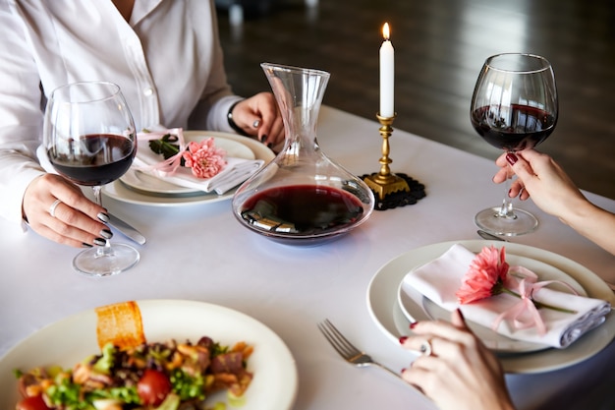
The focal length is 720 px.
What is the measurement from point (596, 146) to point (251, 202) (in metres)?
2.73

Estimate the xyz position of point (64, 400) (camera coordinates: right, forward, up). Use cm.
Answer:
(-26, 78, -21)

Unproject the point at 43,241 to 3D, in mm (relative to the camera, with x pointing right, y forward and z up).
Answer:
(-448, 1227, -62)

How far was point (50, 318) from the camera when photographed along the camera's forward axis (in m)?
1.02

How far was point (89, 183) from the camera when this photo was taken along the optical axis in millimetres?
1128

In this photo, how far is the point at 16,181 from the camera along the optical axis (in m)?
1.26

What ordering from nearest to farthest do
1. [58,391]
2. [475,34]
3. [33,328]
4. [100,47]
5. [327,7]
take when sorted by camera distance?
[58,391] → [33,328] → [100,47] → [475,34] → [327,7]

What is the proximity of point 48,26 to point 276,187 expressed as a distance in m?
0.68

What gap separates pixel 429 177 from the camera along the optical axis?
142cm

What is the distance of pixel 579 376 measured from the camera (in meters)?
0.88

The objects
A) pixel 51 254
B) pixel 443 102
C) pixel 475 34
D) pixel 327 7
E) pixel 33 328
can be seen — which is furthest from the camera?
pixel 327 7

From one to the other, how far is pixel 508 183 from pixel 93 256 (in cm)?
73

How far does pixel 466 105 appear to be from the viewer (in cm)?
394

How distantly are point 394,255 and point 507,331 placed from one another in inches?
11.9

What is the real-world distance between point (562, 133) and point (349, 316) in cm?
290

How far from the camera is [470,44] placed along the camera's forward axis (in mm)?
4875

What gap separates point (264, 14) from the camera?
5836 mm

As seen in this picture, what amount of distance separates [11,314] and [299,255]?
437 mm

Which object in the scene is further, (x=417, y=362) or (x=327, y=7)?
(x=327, y=7)

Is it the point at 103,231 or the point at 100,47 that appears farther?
the point at 100,47

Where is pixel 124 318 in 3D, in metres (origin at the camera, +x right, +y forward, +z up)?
(-0.24, 0.95, -0.15)

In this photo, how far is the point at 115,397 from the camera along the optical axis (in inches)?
30.4
